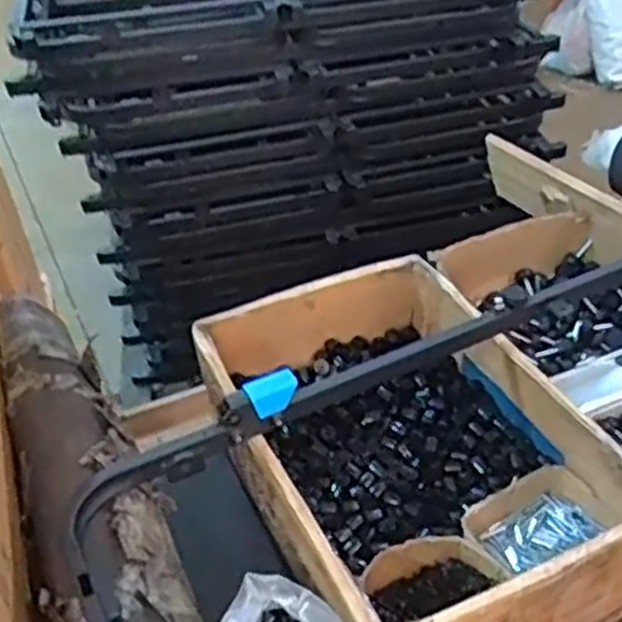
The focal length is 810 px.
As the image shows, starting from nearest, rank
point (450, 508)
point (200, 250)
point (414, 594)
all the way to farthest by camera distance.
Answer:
point (414, 594) → point (450, 508) → point (200, 250)

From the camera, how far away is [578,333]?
4.027 feet

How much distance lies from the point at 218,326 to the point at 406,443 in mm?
289

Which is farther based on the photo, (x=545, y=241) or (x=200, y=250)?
(x=200, y=250)

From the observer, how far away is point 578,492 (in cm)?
92.5

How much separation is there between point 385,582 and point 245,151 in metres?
1.138

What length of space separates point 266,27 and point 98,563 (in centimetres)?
125.3

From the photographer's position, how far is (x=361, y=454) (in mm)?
1044

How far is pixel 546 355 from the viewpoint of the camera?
119.2 cm

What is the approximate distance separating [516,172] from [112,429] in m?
0.846

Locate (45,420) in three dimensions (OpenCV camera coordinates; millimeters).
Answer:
(-296, 123, 920)

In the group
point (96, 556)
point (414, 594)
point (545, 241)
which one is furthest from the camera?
point (545, 241)

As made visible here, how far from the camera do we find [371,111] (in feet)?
6.081

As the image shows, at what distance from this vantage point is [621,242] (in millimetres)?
1283

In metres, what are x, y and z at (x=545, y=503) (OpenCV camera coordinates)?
(0.284, 0.233, 0.954)

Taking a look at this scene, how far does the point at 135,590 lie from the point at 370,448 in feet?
1.314

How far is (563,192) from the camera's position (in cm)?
134.9

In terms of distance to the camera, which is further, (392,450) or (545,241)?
(545,241)

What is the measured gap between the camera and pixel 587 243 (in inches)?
51.72

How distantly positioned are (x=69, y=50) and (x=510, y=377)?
114.5 centimetres

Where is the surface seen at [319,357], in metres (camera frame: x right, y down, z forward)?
(0.012, 0.067, 1.148)

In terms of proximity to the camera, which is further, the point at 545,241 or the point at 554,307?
the point at 545,241

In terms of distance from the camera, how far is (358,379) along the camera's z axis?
1039 mm
